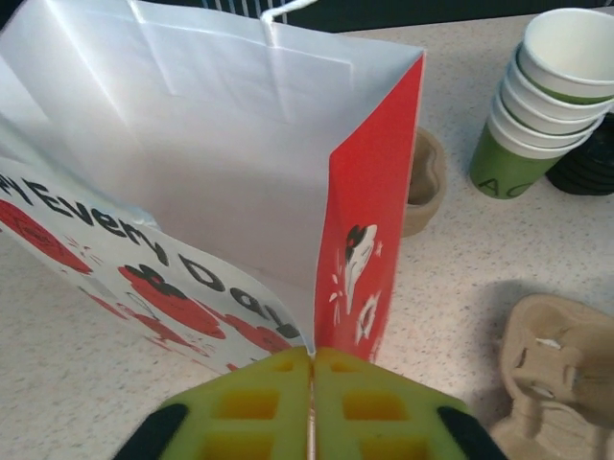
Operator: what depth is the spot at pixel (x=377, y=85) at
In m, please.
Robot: 0.164 metres
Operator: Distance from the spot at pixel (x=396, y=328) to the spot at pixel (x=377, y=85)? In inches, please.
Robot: 10.1 inches
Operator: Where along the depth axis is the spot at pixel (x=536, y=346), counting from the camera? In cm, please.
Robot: 34.3 centimetres
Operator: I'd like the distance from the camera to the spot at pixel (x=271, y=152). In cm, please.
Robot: 22.6 centimetres
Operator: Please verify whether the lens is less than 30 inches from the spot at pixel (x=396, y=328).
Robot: yes
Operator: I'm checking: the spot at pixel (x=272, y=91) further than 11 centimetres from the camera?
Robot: yes
